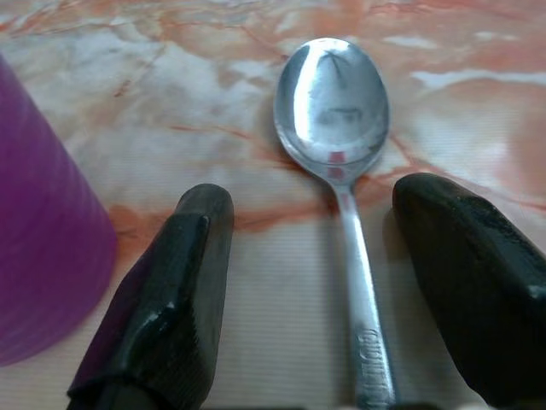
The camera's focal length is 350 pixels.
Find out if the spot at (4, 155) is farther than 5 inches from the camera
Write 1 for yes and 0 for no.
0

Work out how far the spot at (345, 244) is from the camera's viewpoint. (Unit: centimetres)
10.2 centimetres.

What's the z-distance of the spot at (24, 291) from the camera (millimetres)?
74 millimetres.

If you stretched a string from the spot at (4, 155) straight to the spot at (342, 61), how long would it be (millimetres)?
104 millimetres.

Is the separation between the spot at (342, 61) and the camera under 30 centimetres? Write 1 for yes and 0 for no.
1

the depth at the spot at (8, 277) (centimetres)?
6.9 centimetres.

